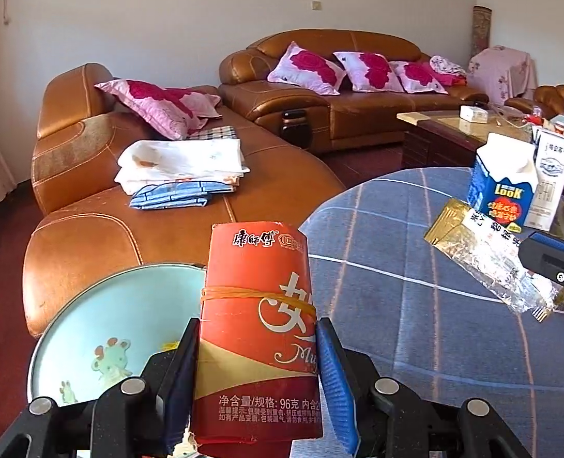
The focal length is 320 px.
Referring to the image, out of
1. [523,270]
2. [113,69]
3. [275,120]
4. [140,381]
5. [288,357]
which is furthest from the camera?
[113,69]

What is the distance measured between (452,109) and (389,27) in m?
1.250

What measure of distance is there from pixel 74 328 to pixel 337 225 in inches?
11.81

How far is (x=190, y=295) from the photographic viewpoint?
32.8 centimetres

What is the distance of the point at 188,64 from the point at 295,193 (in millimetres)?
1937

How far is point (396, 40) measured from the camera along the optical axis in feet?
8.269

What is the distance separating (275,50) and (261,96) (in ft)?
2.346

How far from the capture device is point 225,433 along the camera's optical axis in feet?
0.262

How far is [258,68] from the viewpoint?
2.088m

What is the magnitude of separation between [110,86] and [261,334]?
1408 mm

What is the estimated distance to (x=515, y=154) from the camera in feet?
0.975

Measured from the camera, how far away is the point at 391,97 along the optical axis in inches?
81.33

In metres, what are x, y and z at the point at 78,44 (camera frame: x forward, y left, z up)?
(1.721, 1.469, 1.414)

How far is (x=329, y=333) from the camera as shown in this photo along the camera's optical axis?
10.8 centimetres

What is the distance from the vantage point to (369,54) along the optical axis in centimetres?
225.2

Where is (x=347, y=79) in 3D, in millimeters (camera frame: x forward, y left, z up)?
(2229, -516, 1150)

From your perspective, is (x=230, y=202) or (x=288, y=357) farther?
(x=230, y=202)

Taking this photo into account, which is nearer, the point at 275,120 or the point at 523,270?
the point at 523,270

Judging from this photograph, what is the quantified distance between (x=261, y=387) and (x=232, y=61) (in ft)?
8.019

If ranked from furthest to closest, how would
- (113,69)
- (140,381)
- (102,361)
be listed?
(113,69) → (102,361) → (140,381)

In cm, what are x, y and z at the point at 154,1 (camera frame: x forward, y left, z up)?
(182.2, 91.3, 175.4)

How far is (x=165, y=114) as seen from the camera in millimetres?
1241

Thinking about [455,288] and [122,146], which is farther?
[122,146]
